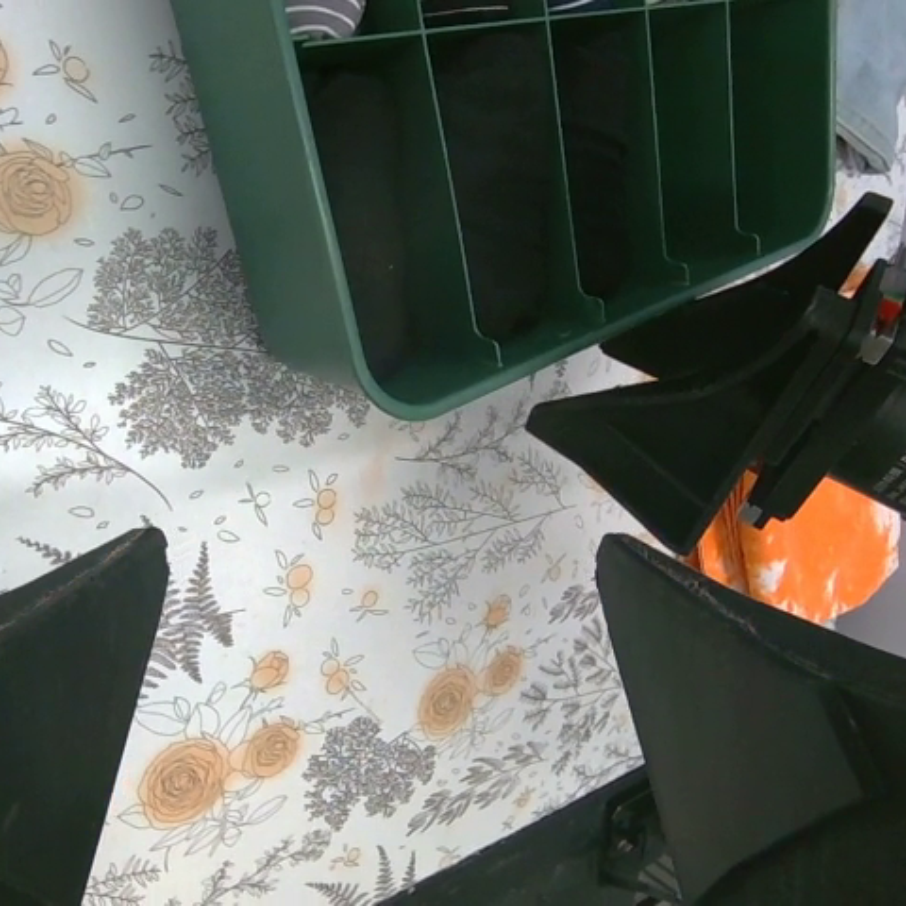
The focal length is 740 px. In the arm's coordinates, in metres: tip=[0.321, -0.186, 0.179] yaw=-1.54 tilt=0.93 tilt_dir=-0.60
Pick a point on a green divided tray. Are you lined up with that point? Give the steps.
Green divided tray: pixel (693, 159)
Spot straight below the gripper: (118, 450)
Offset right in the picture ~ 0.265 m
Offset up in the picture ~ 0.128 m
Picture right, in the arm's axes = (cos(yaw), sin(yaw)) = (cos(-1.54), sin(-1.54)) = (0.031, -1.000)
Picture up, in the arm's axes = (-sin(yaw), cos(yaw)) = (1.000, 0.031)
Move = offset right * picture right + offset up * picture up = 0.265 * (0.031, -1.000) + 0.128 * (1.000, 0.031) = (0.136, -0.261) m
Target = tip + move = (0.321, -0.186) + (0.136, -0.261) = (0.457, -0.447) m
Length of the move = sqrt(0.136**2 + (-0.261)**2) = 0.294 m
Lined up (within 0.02 m)? 0.294 >= 0.02, so no
